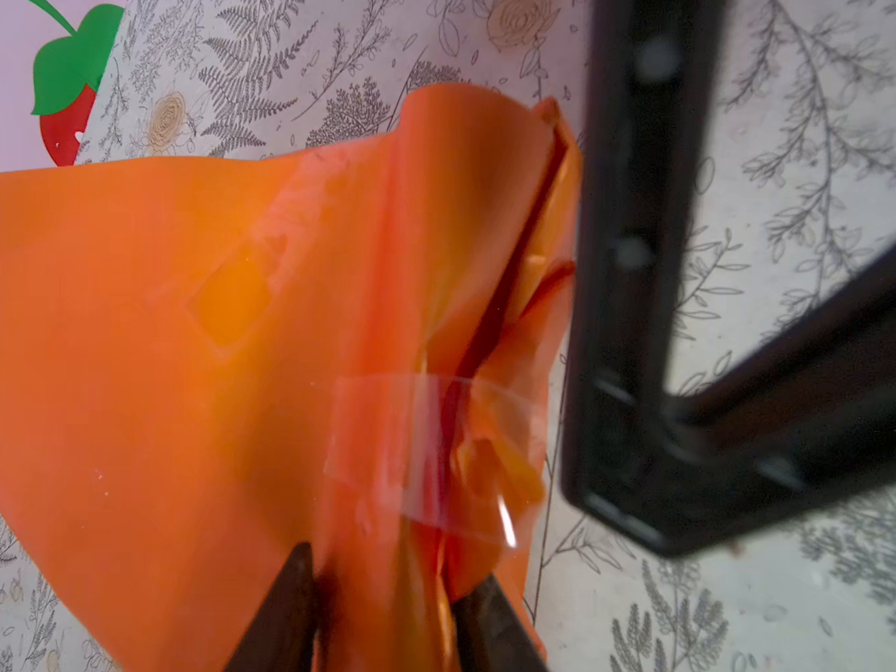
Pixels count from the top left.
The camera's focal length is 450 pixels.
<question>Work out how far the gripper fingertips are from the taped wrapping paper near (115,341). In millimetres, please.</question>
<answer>About 107 millimetres.</answer>
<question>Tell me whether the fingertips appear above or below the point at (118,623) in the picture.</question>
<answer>Above.</answer>
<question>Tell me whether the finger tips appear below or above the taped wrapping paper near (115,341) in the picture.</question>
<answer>Below.</answer>
